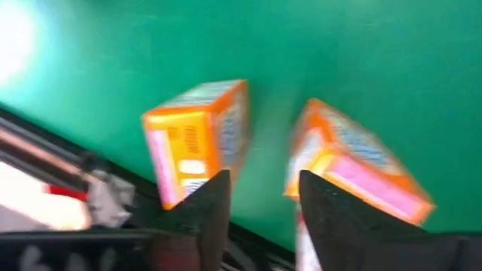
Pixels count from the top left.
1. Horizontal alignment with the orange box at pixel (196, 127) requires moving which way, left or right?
left
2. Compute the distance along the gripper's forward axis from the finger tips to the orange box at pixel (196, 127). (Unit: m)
0.037 meters
